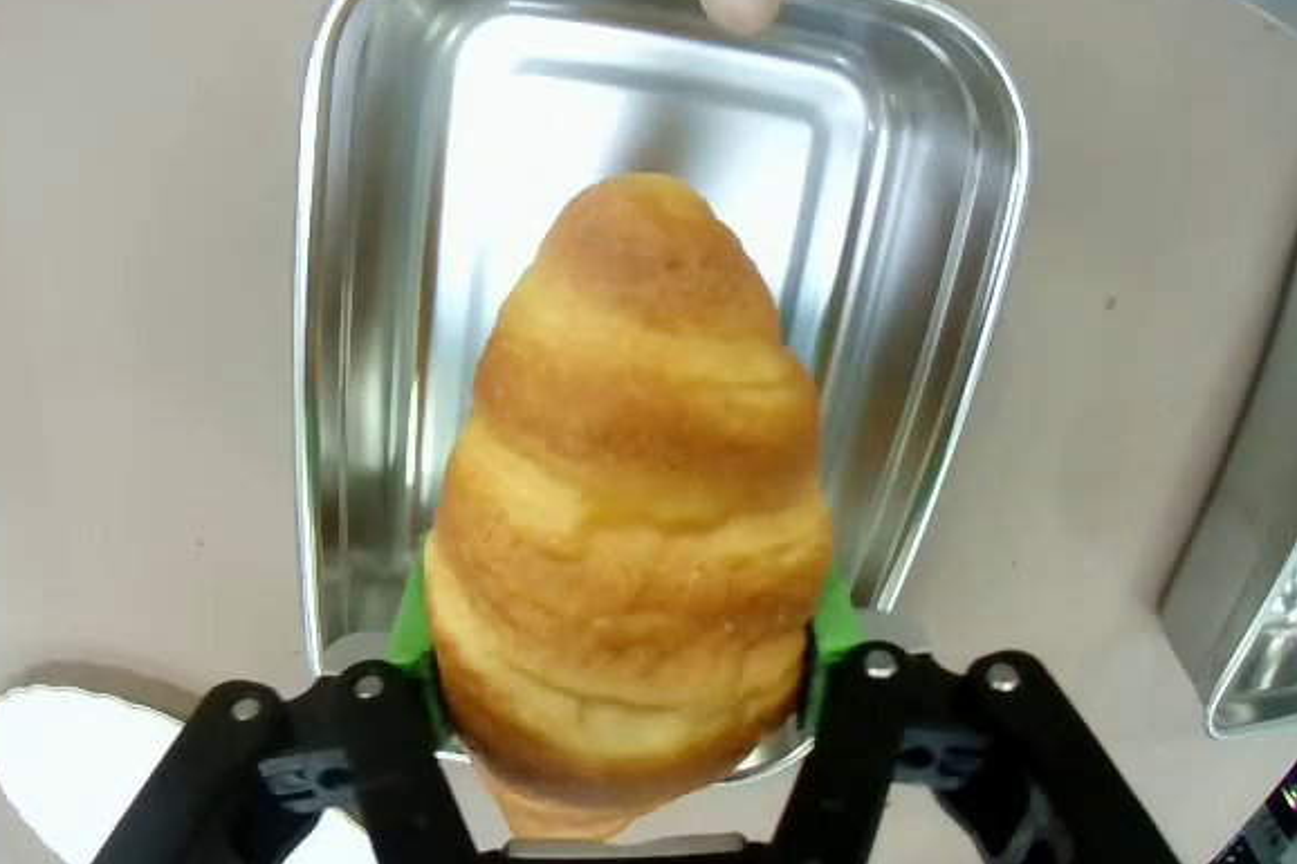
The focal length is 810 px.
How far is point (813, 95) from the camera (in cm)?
17.3
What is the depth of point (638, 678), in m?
0.095
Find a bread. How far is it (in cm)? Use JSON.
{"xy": [629, 550], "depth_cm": 9.3}
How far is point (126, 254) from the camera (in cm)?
19.7
